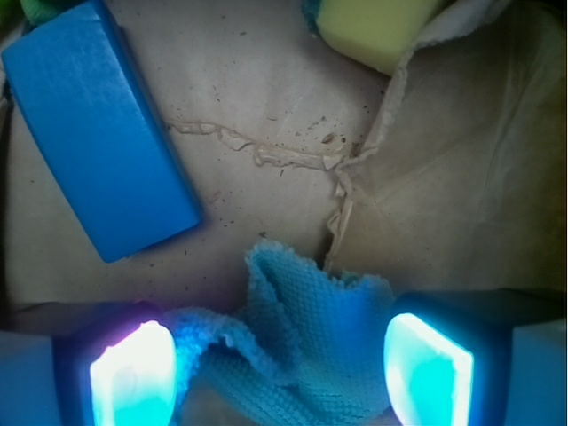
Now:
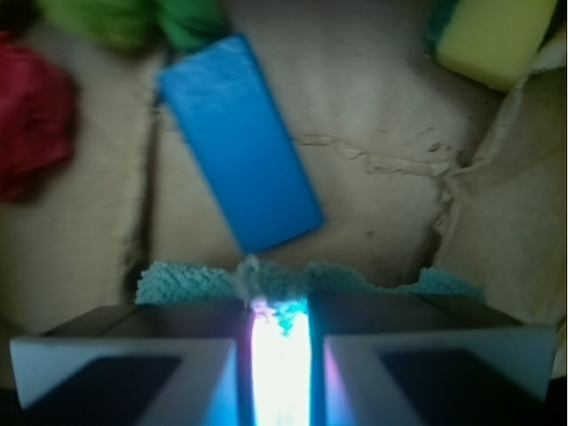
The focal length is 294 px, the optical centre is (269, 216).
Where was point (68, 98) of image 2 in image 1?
out of view
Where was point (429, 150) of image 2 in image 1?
[322, 141]
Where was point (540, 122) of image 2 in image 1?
[438, 111]
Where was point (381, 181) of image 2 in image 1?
[272, 175]
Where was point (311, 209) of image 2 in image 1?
[183, 205]
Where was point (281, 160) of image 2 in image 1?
[142, 146]
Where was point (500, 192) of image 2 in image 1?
[398, 187]
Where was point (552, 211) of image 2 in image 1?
[453, 207]
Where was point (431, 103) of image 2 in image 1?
[323, 90]
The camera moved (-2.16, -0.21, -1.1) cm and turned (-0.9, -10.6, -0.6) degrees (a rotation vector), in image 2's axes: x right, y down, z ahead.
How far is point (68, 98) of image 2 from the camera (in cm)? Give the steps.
In image 1: out of view, so can't triangulate
Depth by eye ≈ 9.6 cm
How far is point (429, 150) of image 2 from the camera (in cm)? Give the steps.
In image 1: (322, 141)
Lens distortion: small
Corrected for the turn = (322, 141) rotated by (0.9, 10.6, 0.6) degrees = (382, 133)
Shift in x = 382 - 429 = -47 px
Pixels from centre = 382 - 269 = 113 px
Depth = (focal length * move right - pixels from centre * move ahead) / shift = (294 * (-2.16) - 113 * (-1.1)) / (-47) = (-635.04 - (-124.3)) / (-47) = -510.74 / (-47) = 10.9 cm
